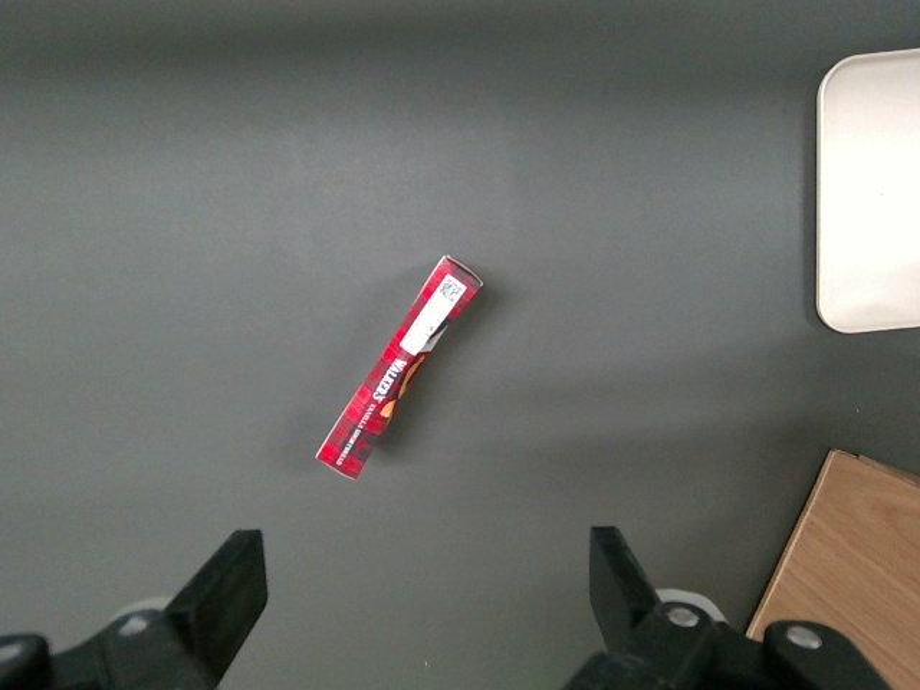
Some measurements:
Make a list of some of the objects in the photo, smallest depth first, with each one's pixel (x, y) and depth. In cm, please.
1. red rectangular box: [450, 286], 47.0 cm
2. brown wooden box: [850, 562], 51.6 cm
3. white plastic tray: [868, 105], 52.8 cm

